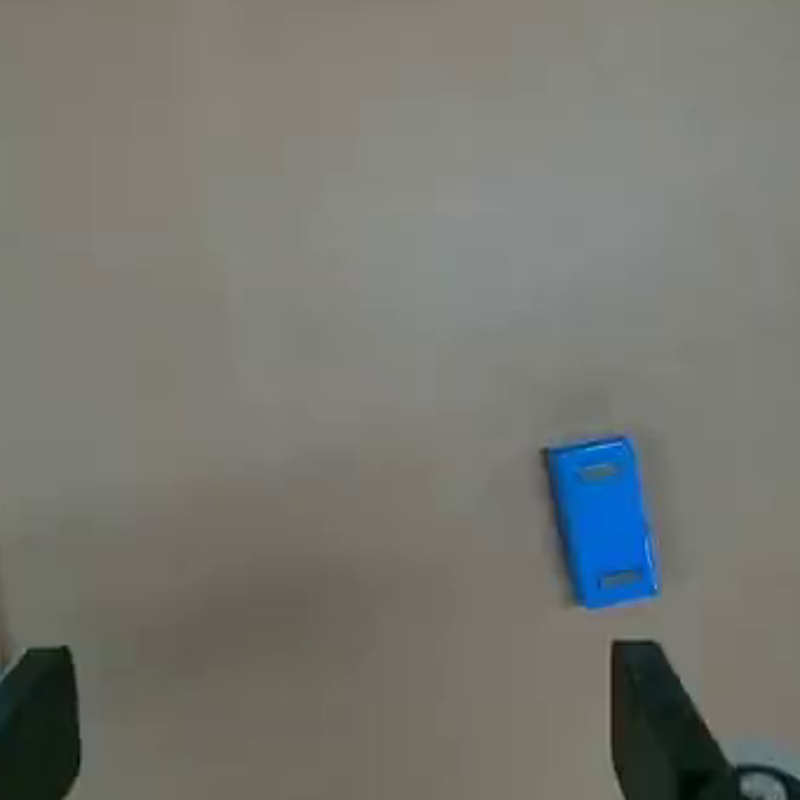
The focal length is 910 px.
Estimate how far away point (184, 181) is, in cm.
62.9
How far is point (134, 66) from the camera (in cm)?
62.8
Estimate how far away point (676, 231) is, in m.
0.634
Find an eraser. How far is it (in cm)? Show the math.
Pixel: (599, 517)
Edge pixels: (587, 439), (619, 607)
Size in the image = √((619 − 587)² + (607 − 439)²) = 171 px
Real size ≈ 11.6 cm
Depth = focal length × real size ÷ size in the image = 910 × 11.6 ÷ 171 = 61.7 cm
